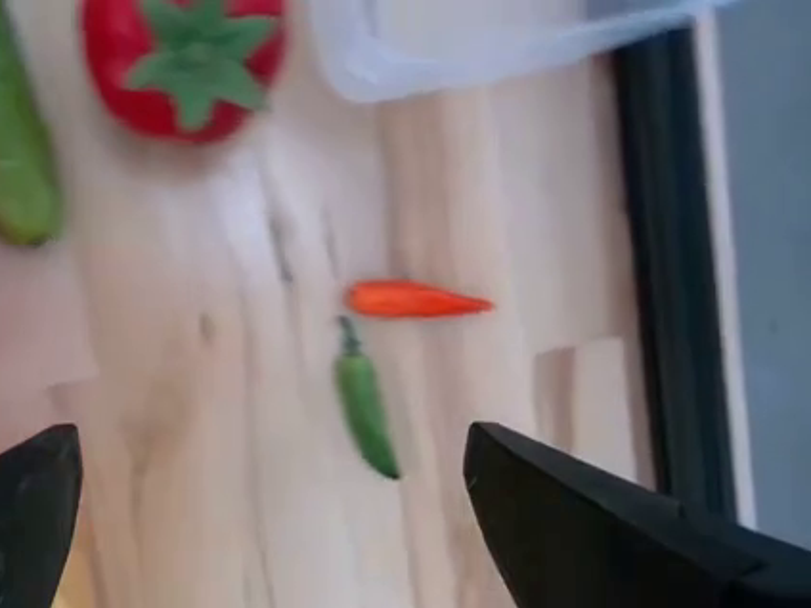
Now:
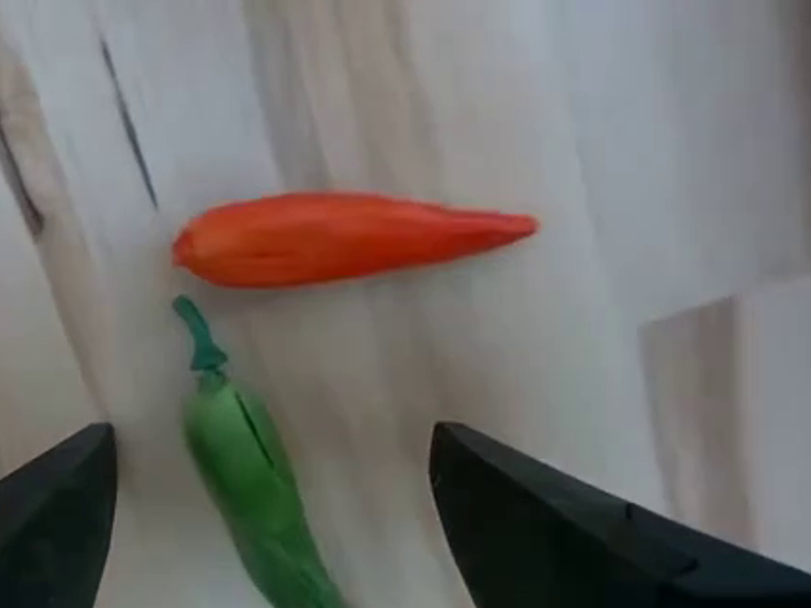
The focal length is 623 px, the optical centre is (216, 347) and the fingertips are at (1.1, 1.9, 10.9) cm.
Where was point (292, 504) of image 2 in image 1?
[379, 407]
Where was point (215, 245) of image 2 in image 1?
[358, 296]
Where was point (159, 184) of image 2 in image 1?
[338, 269]
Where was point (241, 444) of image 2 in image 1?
[363, 378]
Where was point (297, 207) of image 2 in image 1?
[394, 285]
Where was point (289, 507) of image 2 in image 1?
[378, 409]
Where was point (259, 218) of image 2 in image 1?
[378, 288]
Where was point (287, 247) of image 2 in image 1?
[388, 301]
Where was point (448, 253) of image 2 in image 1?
[454, 312]
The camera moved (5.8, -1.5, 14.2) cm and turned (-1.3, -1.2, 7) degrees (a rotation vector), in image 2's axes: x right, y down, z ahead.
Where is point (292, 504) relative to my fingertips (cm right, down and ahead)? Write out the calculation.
In image 1: (379, 407)
Lens distortion: small
With the camera's turn undone = (379, 407) rotated by (1.3, 1.2, -7) degrees = (398, 372)
Disparity in y = 372 - 504 = -132 px
Pixels from centre = 372 - 347 = 25 px
Depth = (focal length * move down - pixels from centre * move ahead) / disparity = (623 * (-1.5) - 25 * 14.2) / (-132) = (-934.5 - 355) / (-132) = -1289.5 / (-132) = 9.8 cm
Right of the camera = (x - centre x) * depth / focal length = (292 - 216) * 9.8 / 623 = 1.2 cm
Down from the camera = (y - centre y) * depth / focal length = (504 - 347) * 9.8 / 623 = 2.5 cm
From the fingertips = (right, down, depth) - fingertips = (1.2, 2.5, 9.8) - (1.1, 1.9, 10.9) = (0.1, 0.6, -1.1) cm
Is that point where the fingertips would close? yes
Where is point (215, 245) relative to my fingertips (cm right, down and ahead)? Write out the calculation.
In image 1: (358, 296)
Lens distortion: small
With the camera's turn undone = (358, 296) rotated by (1.3, 1.2, -7) degrees = (364, 264)
Disparity in x = 364 - 215 = 149 px
Pixels from centre = 364 - 216 = 148 px
Depth = (focal length * move right - pixels from centre * move ahead) / disparity = (623 * 5.8 - 148 * 14.2) / 149 = (3613.4 - 2101.6) / 149 = 1511.8 / 149 = 10.1 cm
Right of the camera = (x - centre x) * depth / focal length = (215 - 216) * 10.1 / 623 = 0.0 cm
Down from the camera = (y - centre y) * depth / focal length = (245 - 347) * 10.1 / 623 = -1.7 cm
From the fingertips = (right, down, depth) - fingertips = (0.0, -1.7, 10.1) - (1.1, 1.9, 10.9) = (-1.1, -3.6, -0.8) cm
Is that point where the fingertips would close? no
